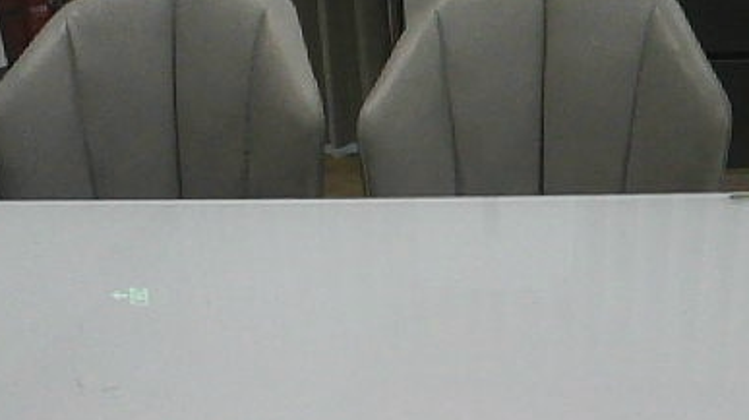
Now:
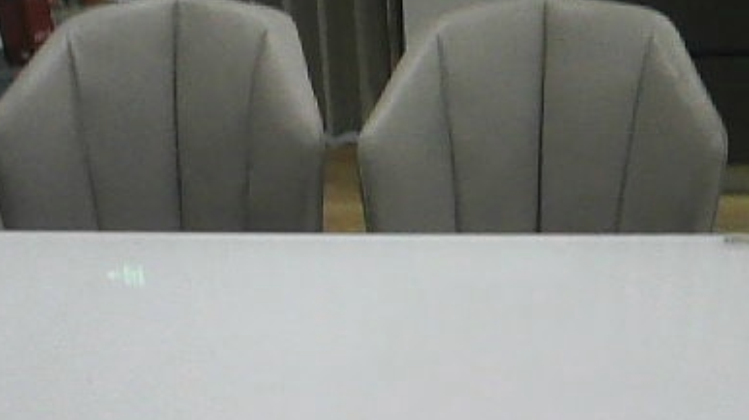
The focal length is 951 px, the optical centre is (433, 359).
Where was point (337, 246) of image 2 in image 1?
[336, 210]
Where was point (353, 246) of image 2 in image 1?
[352, 210]
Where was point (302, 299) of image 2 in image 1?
[300, 253]
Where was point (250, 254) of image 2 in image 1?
[247, 216]
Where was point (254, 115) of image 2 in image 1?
[253, 96]
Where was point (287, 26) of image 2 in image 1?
[286, 7]
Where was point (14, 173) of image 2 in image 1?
[12, 156]
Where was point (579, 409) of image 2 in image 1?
[583, 345]
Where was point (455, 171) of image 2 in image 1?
[456, 150]
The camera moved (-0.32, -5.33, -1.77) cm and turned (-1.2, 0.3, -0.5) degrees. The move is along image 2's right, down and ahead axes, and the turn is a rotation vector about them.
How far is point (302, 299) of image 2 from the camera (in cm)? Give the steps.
In image 1: (300, 253)
Lens distortion: small
Corrected for the turn = (300, 253) rotated by (1.2, -0.3, 0.5) degrees = (296, 232)
Disparity in y = 232 - 299 = -67 px
Pixels from centre = 232 - 359 = -127 px
Depth = (focal length · move down - pixels from centre · move ahead) / disparity = (951 · (-5.33) - (-127) · (-1.77)) / (-67) = (-5068.83 - 224.79) / (-67) = -5293.62 / (-67) = 79.0 cm
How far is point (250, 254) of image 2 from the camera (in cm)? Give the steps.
In image 1: (247, 216)
Lens distortion: small
Corrected for the turn = (247, 216) rotated by (1.2, -0.3, 0.5) degrees = (243, 194)
Disparity in y = 194 - 254 = -60 px
Pixels from centre = 194 - 359 = -165 px
Depth = (focal length · move down - pixels from centre · move ahead) / disparity = (951 · (-5.33) - (-165) · (-1.77)) / (-60) = (-5068.83 - 292.05) / (-60) = -5360.88 / (-60) = 89.3 cm
